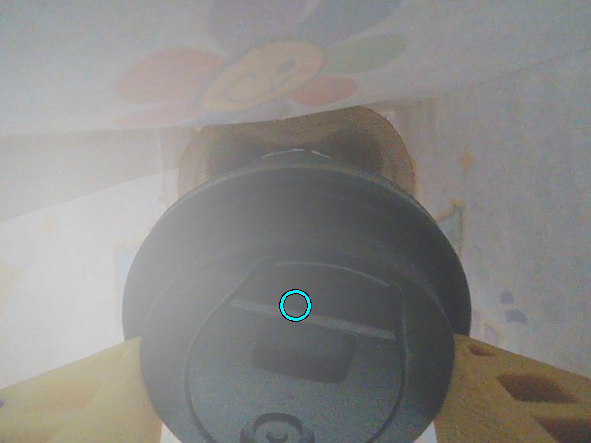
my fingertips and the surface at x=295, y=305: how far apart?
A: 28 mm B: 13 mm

A: 28 mm

